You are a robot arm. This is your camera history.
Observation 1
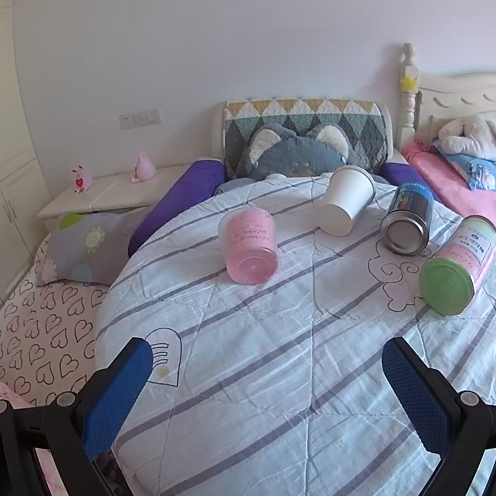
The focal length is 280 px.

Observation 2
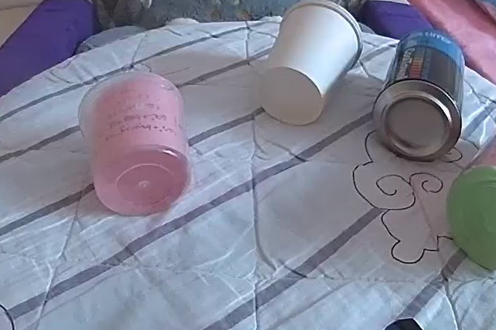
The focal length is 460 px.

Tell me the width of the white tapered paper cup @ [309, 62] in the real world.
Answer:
Approx. 56 millimeters
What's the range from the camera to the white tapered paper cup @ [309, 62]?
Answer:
Approx. 309 millimeters
